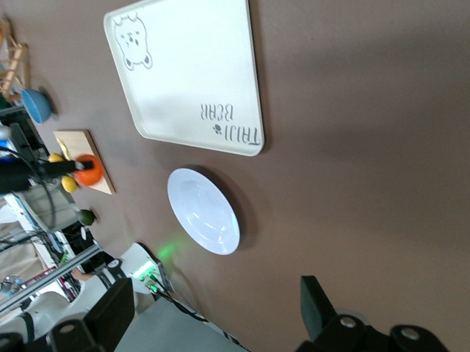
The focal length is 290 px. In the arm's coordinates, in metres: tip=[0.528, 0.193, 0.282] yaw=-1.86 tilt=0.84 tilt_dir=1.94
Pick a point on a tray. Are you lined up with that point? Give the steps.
Tray: pixel (183, 56)
Where the gripper would land if lowered vertically: (379, 128)
Offset right in the image ≈ -0.341 m
Offset up in the image ≈ 0.041 m
Image right, in the arm's axes = (cos(yaw), sin(yaw)) = (cos(-1.86), sin(-1.86)) = (-0.285, -0.958)
Image up, in the arm's axes = (-sin(yaw), cos(yaw)) = (0.958, -0.285)
Move = offset right · image right + offset up · image up = -0.341 · (-0.285, -0.958) + 0.041 · (0.958, -0.285) = (0.136, 0.315) m
New position = tip + move = (0.528, 0.193) + (0.136, 0.315) = (0.664, 0.508) m
Length of the move = √(0.136² + 0.315²) = 0.343 m
Lined up (within 0.02 m)? 0.343 ≥ 0.02, so no
